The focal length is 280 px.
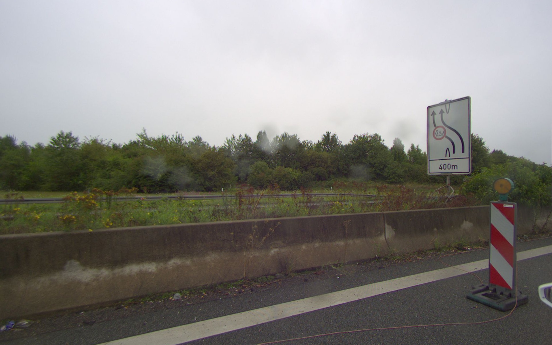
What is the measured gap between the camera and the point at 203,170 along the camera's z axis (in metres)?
35.5

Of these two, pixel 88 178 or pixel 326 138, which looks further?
pixel 326 138

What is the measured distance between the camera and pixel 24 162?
3788 centimetres

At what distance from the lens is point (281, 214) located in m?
5.17

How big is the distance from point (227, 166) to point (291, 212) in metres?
37.4

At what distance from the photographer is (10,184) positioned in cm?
3717

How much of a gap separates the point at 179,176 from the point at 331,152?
3986 cm

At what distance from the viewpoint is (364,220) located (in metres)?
5.24

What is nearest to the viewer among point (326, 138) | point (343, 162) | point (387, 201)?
point (387, 201)

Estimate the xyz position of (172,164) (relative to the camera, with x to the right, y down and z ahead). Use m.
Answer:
(-12.30, -1.18, 32.83)

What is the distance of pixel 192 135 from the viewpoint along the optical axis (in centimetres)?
7220

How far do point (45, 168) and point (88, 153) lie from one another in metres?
4.70

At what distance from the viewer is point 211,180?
35.2 m

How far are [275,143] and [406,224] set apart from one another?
58.4 meters

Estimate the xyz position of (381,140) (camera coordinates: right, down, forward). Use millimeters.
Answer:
(24613, -7862, 67290)

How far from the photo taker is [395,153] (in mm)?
64630

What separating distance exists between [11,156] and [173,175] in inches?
922

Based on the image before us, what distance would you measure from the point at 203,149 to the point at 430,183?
47.4m

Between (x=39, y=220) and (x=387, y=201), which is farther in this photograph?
(x=387, y=201)

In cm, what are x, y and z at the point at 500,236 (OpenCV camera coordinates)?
(541, 145, 689)

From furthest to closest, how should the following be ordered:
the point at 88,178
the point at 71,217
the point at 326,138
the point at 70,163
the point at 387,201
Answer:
the point at 326,138, the point at 70,163, the point at 88,178, the point at 387,201, the point at 71,217

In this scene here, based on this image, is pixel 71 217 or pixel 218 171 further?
pixel 218 171

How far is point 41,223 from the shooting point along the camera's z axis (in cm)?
386
